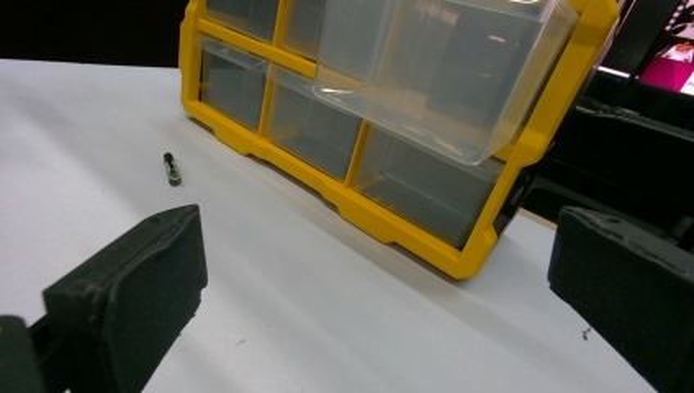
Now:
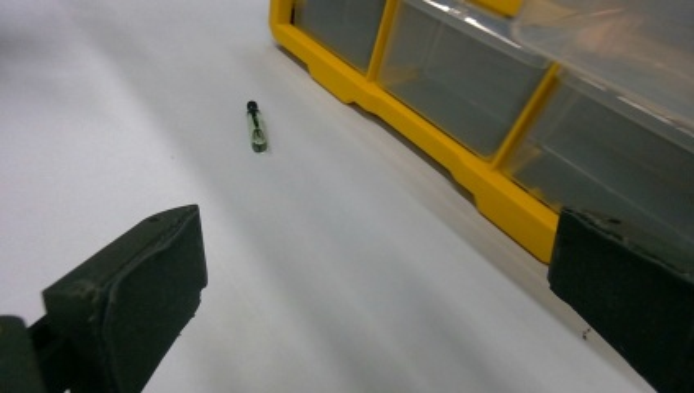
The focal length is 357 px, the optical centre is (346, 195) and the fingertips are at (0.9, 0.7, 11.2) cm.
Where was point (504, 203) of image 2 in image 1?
[357, 208]
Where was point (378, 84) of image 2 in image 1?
[267, 138]
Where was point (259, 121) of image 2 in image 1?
[174, 165]
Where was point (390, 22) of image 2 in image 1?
[270, 96]
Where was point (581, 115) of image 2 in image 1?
[402, 150]
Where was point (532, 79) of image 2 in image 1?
[357, 125]
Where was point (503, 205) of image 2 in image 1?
[356, 210]
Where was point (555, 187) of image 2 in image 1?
[391, 196]
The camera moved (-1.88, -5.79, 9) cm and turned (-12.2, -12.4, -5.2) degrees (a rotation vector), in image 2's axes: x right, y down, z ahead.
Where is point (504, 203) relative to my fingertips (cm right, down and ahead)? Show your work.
In image 1: (357, 208)
Lens distortion: small
Corrected for the turn = (357, 208) rotated by (12.2, 12.4, 5.2) degrees = (439, 135)
Disparity in y = 135 - 203 = -68 px
Pixels from centre = 135 - 195 = -60 px
Depth = (focal length · move down - pixels from centre · move ahead) / disparity = (357 · (-5.79) - (-60) · 9) / (-68) = (-2067.03 - (-540)) / (-68) = -1527.03 / (-68) = 22.5 cm
Right of the camera = (x - centre x) · depth / focal length = (504 - 346) · 22.5 / 357 = 10.0 cm
Down from the camera = (y - centre y) · depth / focal length = (203 - 195) · 22.5 / 357 = 0.5 cm
From the fingertips = (right, down, depth) - fingertips = (10.0, 0.5, 22.5) - (0.9, 0.7, 11.2) = (9.1, -0.2, 11.3) cm
Is that point where the fingertips would close? no
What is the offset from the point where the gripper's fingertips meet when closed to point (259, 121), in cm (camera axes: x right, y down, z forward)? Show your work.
In image 1: (174, 165)
Lens distortion: small
Corrected for the turn = (174, 165) rotated by (12.2, 12.4, 5.2) degrees = (263, 79)
Disparity in y = 79 - 121 = -42 px
Pixels from centre = 79 - 195 = -116 px
Depth = (focal length · move down - pixels from centre · move ahead) / disparity = (357 · (-5.79) - (-116) · 9) / (-42) = (-2067.03 - (-1044)) / (-42) = -1023.03 / (-42) = 24.4 cm
Right of the camera = (x - centre x) · depth / focal length = (259 - 346) · 24.4 / 357 = -5.9 cm
Down from the camera = (y - centre y) · depth / focal length = (121 - 195) · 24.4 / 357 = -5.1 cm
From the fingertips = (right, down, depth) - fingertips = (-5.9, -5.1, 24.4) - (0.9, 0.7, 11.2) = (-6.8, -5.8, 13.2) cm
Is that point where the fingertips would close? no
